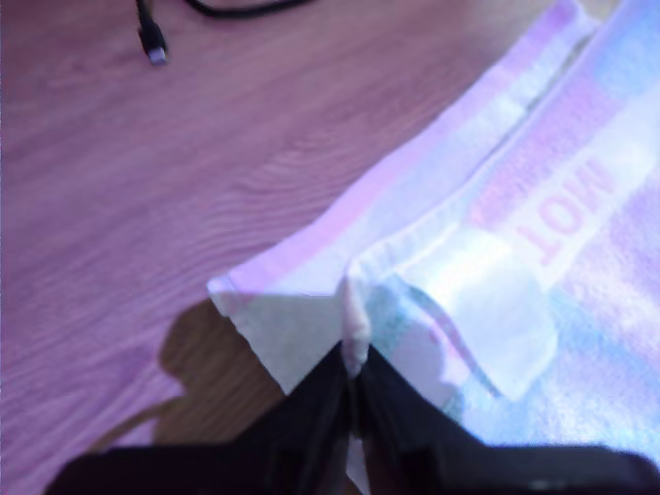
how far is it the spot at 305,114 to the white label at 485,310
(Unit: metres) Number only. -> 0.124
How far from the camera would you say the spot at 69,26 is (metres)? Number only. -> 0.260
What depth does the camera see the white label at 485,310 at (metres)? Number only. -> 0.160
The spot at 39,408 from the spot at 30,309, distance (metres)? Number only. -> 0.040
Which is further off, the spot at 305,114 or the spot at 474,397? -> spot at 305,114
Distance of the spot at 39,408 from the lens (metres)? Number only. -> 0.161
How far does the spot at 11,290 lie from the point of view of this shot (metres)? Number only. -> 0.184
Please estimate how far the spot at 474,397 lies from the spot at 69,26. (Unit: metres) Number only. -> 0.282
